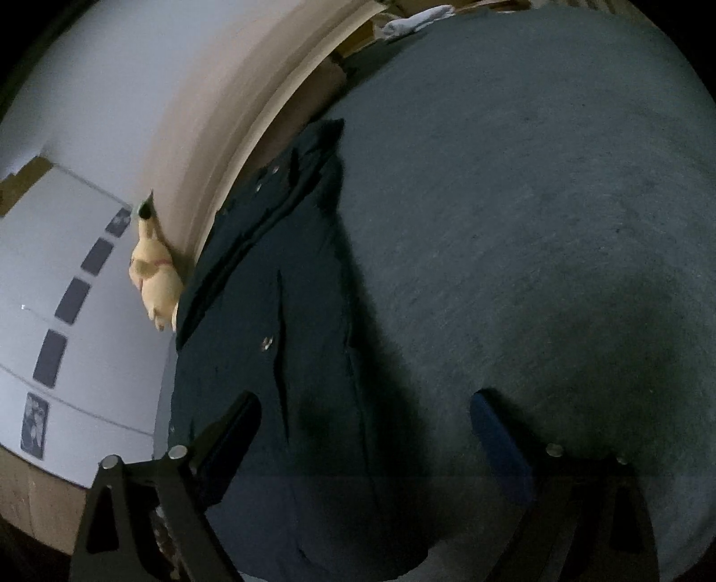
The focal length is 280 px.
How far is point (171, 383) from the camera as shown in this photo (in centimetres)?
49.1

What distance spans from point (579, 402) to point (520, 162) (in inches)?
5.30

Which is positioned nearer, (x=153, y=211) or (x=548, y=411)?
(x=548, y=411)

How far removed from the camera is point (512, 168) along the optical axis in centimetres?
12.9

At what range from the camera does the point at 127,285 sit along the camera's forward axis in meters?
1.247

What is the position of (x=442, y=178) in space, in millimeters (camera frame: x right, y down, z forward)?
(56, -93, 166)

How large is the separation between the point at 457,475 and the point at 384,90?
0.488m

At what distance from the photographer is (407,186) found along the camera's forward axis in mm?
189

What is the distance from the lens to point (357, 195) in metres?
0.229

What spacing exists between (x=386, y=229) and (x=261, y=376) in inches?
5.46

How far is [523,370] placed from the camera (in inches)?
3.73

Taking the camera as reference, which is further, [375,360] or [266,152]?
[266,152]

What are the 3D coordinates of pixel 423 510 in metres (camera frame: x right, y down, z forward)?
(0.027, 0.086, 0.096)

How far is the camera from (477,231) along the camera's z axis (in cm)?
13.3

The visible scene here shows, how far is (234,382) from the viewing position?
21.3cm

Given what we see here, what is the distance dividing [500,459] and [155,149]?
1.063 metres

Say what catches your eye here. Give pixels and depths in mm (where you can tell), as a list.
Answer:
- toy (154, 278): 633 mm
- coat (268, 323)
- white cloth (415, 19)
- headboard (215, 112): 449 mm

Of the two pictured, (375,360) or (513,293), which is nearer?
(513,293)
